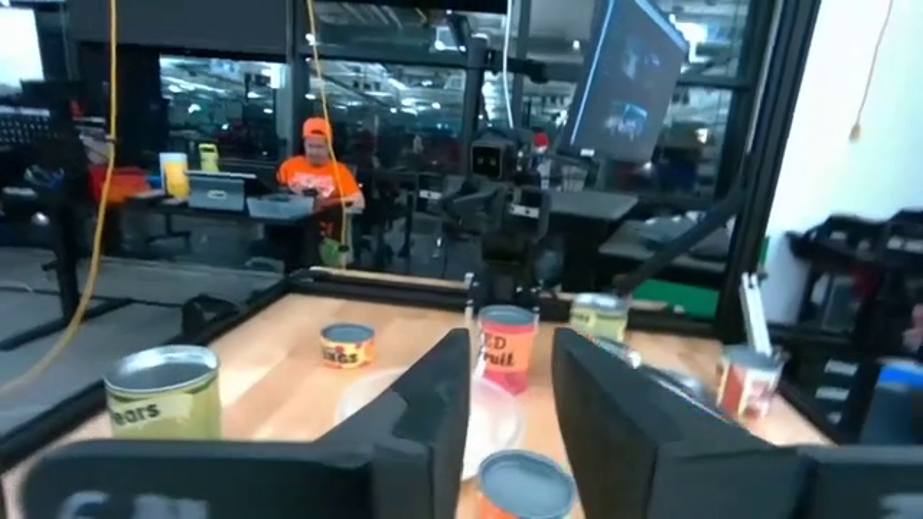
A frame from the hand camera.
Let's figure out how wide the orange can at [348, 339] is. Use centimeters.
6.0
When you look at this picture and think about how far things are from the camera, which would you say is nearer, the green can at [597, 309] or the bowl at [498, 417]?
bowl
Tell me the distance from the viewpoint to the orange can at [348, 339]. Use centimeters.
54.9
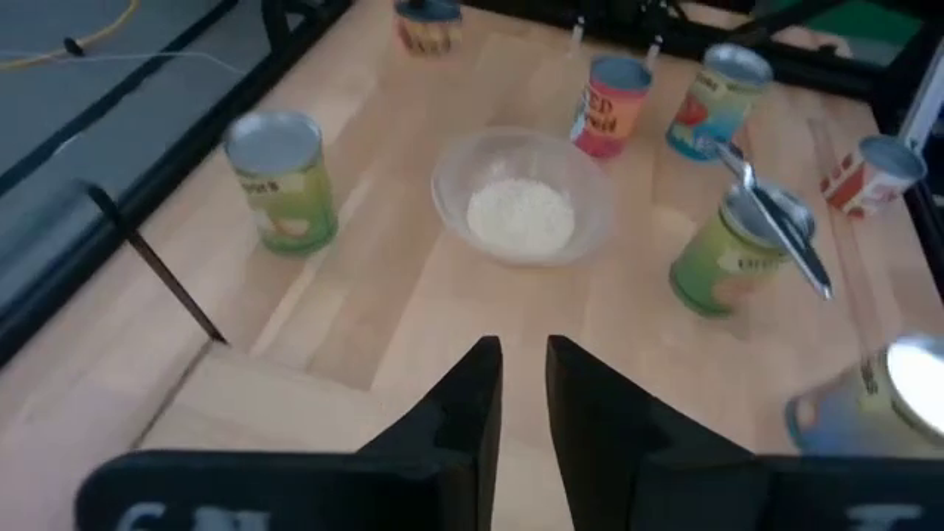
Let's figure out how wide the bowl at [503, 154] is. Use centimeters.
15.6
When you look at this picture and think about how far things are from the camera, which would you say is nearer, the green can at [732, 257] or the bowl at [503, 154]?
green can
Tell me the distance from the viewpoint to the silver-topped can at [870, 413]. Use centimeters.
28.9
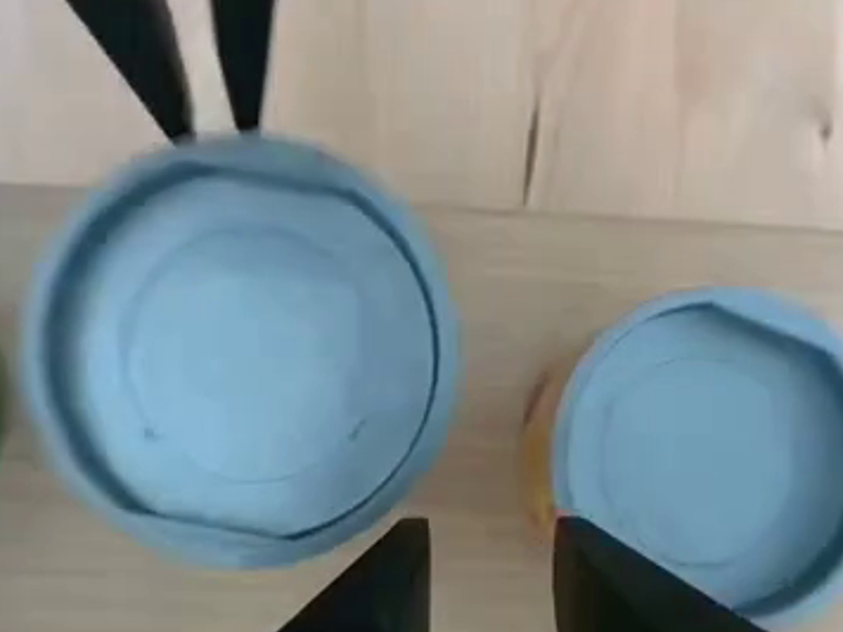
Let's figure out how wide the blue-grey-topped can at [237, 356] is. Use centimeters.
6.4
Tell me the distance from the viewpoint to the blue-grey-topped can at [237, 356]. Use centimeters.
11.9
